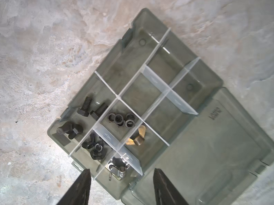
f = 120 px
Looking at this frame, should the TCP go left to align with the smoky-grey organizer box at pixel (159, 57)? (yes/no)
No.
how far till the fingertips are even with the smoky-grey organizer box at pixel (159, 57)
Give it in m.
Roughly 0.217 meters.
